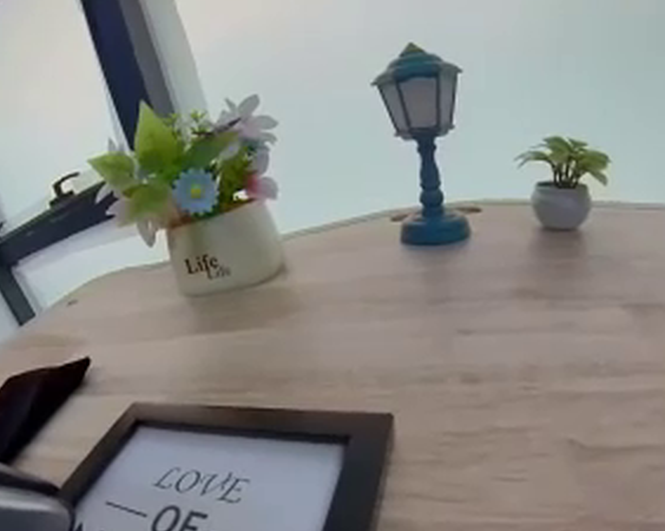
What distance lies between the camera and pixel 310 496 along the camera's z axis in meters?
0.107

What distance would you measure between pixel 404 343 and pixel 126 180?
28.0 cm

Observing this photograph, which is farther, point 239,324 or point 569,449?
point 239,324

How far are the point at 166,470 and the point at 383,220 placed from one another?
42.3 centimetres

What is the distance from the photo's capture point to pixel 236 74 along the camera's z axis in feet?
2.638

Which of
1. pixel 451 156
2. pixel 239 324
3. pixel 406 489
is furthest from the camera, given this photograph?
pixel 451 156

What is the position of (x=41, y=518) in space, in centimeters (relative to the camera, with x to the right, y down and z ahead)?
(-11.0, 8.5, 8.3)

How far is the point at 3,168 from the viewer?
971mm

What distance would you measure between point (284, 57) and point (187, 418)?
0.818m

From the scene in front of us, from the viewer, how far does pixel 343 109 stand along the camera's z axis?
795 millimetres

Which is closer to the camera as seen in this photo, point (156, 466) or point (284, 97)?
point (156, 466)

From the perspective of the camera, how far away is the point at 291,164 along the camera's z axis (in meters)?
0.858

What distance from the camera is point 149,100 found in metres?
0.752

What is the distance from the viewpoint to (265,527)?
97 mm

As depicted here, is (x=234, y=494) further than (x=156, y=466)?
No

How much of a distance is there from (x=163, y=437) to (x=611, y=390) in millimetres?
220

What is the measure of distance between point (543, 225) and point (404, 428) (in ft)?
1.015

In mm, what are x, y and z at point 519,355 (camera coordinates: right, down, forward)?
(100, 42, 175)

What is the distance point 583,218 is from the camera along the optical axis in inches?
13.10

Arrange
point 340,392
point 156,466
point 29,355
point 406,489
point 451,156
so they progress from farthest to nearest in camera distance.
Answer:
point 451,156 > point 29,355 > point 340,392 > point 156,466 > point 406,489

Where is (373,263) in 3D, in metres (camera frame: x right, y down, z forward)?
(0.039, -0.003, 0.345)

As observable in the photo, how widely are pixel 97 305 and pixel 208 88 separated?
0.604 meters

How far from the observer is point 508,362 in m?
0.171
